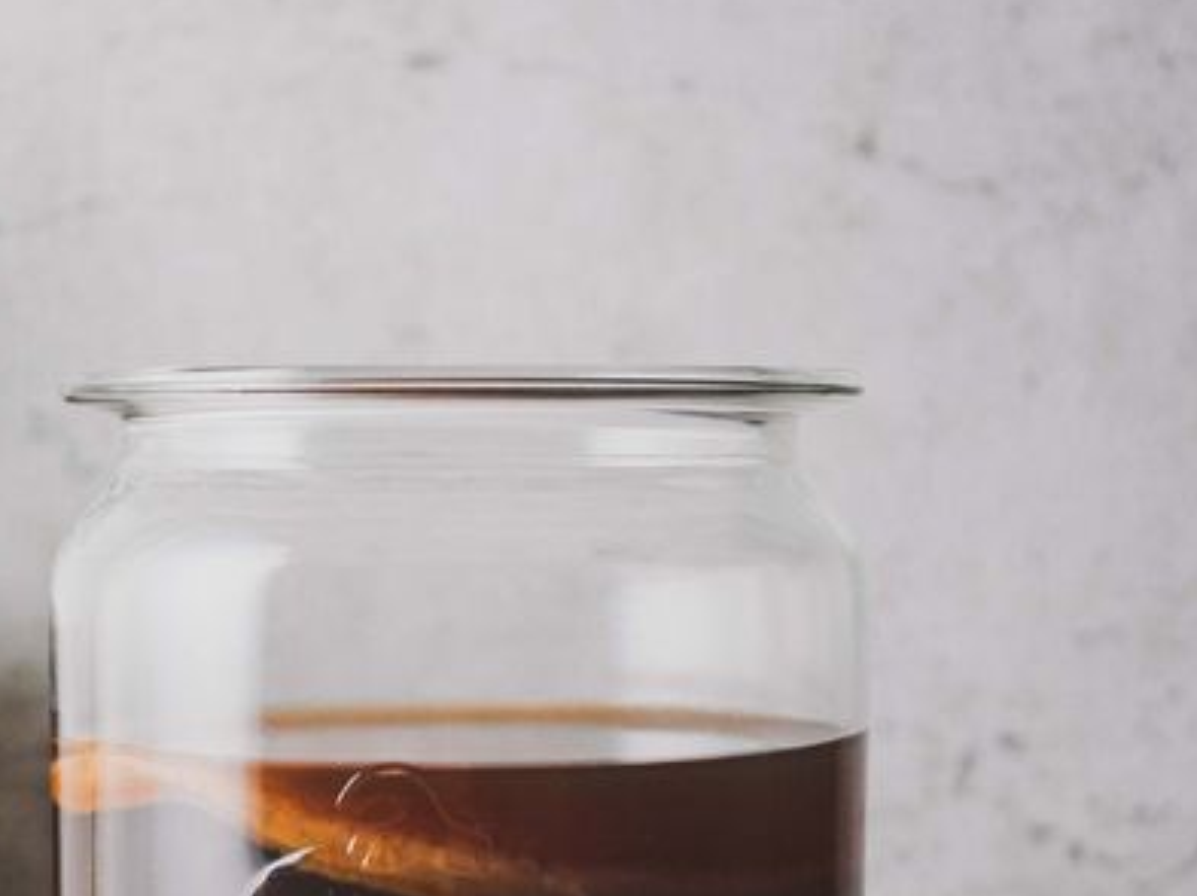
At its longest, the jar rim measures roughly 4.5 inches.
